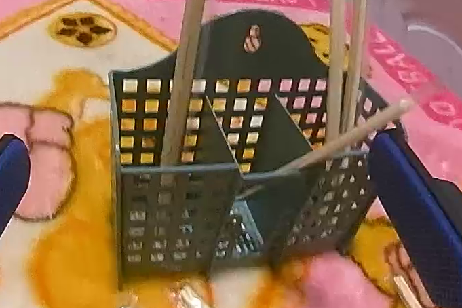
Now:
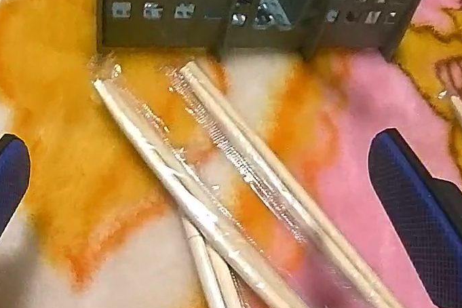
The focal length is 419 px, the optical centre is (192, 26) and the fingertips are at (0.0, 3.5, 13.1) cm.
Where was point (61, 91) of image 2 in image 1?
out of view
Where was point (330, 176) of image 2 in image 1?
out of view
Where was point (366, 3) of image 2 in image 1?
[320, 226]
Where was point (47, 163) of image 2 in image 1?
out of view
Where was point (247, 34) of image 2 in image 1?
[228, 261]
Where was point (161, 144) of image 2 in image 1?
out of view
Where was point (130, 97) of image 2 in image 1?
out of view
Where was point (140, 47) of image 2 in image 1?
[149, 276]
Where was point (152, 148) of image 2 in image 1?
out of view
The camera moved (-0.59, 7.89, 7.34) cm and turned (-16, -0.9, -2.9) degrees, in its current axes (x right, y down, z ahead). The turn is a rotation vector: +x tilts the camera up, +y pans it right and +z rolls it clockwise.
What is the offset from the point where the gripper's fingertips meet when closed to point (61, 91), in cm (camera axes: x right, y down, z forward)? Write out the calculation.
Same point in image 1: out of view, so can't triangulate
Estimated depth ≈ 17.5 cm
Right of the camera ≈ -5.7 cm
Down from the camera ≈ 2.9 cm
From the fingertips = (right, down, depth) − fingertips = (-5.7, 2.9, 17.5) − (0.0, 3.5, 13.1) = (-5.7, -0.6, 4.4) cm
Would the fingertips close on that exact spot? no
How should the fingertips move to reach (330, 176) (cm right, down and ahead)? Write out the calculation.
Same point in image 1: out of view, so can't triangulate
Estimated depth ≈ 16.7 cm
Right of the camera ≈ 6.0 cm
Down from the camera ≈ 6.5 cm
From the fingertips = (right, down, depth) − fingertips = (6.0, 6.5, 16.7) − (0.0, 3.5, 13.1) = (6.0, 3.0, 3.6) cm
Would the fingertips close on that exact spot? no
